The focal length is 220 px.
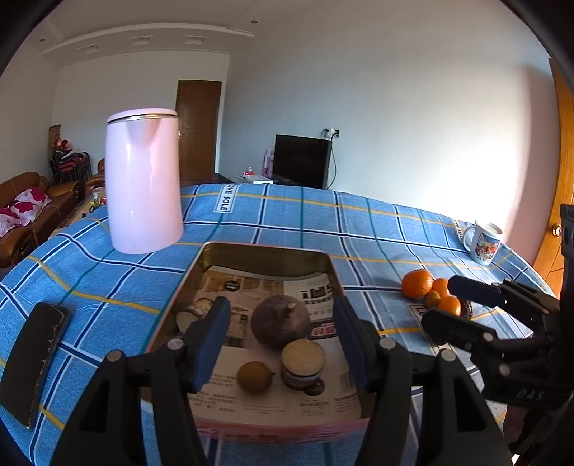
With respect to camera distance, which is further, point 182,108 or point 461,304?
point 182,108

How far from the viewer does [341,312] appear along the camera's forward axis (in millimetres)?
103

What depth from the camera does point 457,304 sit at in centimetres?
20.6

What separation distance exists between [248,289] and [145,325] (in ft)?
0.41

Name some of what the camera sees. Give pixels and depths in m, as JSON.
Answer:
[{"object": "small brown round fruit", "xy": [255, 376], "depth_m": 0.135}, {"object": "blue checked cloth", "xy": [287, 222], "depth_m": 0.419}, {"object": "large dark purple fruit", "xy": [280, 321], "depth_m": 0.161}]

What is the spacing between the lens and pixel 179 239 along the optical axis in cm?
34.4

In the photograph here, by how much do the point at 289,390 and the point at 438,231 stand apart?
525 mm

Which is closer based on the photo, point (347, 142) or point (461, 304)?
point (461, 304)

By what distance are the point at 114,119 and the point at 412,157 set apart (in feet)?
4.85

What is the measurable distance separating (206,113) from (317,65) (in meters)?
2.84

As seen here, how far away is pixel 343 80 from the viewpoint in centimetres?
139.7

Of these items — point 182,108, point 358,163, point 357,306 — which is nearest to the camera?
point 357,306

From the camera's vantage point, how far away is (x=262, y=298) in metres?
0.24

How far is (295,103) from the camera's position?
1955 mm

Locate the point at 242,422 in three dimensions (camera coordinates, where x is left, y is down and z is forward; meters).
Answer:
(0.027, 0.125, 0.115)

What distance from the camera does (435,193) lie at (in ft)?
3.49

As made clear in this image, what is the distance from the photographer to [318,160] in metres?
1.64

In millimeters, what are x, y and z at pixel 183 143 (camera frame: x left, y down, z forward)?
(1873, -1969, 3619)
